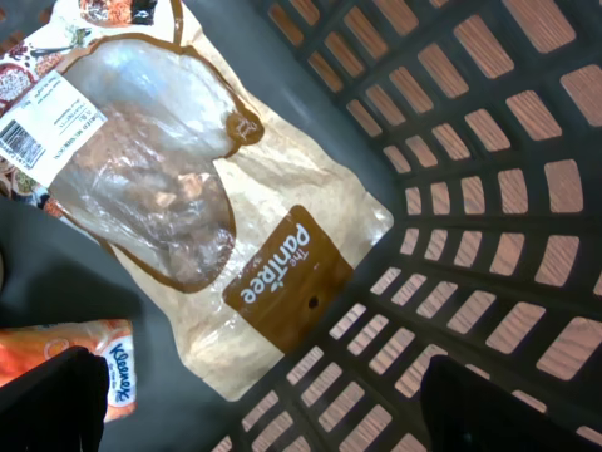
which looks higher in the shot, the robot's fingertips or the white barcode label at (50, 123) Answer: The white barcode label at (50, 123) is higher in the shot.
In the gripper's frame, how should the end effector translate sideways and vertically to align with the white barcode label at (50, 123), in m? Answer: It's 0.104 m left and 0.030 m up in the gripper's frame.
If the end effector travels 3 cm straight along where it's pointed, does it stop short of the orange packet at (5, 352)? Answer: yep
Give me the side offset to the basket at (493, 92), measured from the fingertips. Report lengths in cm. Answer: It comes to 9.5 cm right.
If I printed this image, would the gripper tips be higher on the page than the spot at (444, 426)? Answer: Yep.
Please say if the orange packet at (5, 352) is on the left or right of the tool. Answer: Left!
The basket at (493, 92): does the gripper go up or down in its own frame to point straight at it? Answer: In gripper coordinates, pointing straight at the basket at (493, 92) requires the gripper to move up.
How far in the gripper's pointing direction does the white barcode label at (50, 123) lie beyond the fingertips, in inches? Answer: Estimated 5.3 in.
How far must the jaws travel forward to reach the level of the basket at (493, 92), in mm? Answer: 100 mm along the approach axis.
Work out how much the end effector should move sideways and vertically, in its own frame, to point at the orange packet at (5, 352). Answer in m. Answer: Aligning the claw with the orange packet at (5, 352) in the tool frame takes 0.114 m left and 0.059 m down.
